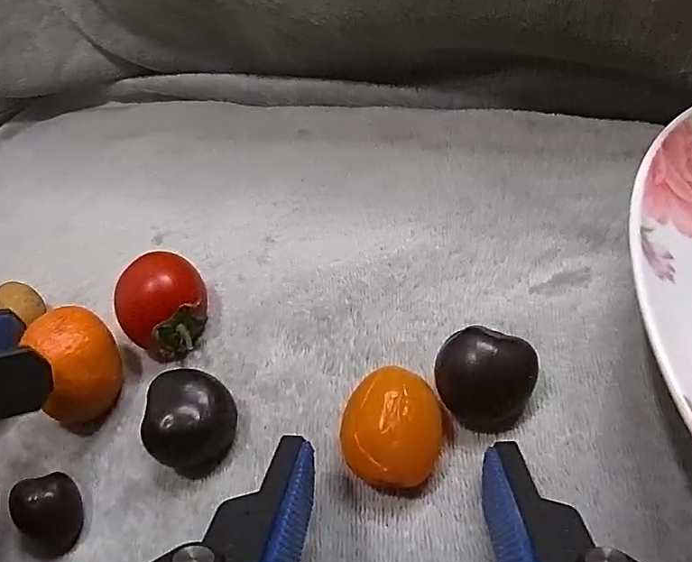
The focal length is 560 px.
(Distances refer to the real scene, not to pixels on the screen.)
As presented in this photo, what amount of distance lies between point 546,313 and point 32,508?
15.8 cm

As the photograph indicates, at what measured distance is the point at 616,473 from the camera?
0.113 m

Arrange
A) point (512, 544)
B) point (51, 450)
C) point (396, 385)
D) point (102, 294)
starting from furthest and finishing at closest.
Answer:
point (102, 294)
point (51, 450)
point (396, 385)
point (512, 544)

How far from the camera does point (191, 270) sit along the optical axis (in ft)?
0.569

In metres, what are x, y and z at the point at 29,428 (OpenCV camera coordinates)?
(-0.117, 0.051, 0.174)

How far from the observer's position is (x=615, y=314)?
0.140 metres

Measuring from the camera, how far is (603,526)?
106 mm

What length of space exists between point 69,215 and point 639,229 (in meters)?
0.250

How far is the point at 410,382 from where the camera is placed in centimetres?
12.7

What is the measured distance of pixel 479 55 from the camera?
206 millimetres

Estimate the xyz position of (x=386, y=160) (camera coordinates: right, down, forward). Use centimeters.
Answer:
(1.5, -4.6, 20.8)

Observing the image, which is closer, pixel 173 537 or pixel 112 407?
pixel 173 537

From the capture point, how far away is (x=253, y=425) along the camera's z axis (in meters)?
0.150

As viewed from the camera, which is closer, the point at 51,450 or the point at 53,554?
the point at 53,554

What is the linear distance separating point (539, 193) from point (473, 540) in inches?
4.46

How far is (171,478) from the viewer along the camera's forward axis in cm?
14.6

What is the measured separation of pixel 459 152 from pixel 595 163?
50 mm

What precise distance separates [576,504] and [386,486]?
46mm

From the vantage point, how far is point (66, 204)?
0.861ft

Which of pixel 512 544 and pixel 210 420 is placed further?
pixel 210 420

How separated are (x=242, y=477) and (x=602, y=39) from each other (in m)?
0.184

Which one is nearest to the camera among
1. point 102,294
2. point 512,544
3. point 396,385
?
point 512,544

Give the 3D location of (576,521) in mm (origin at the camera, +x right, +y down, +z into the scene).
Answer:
(39, 41, 82)
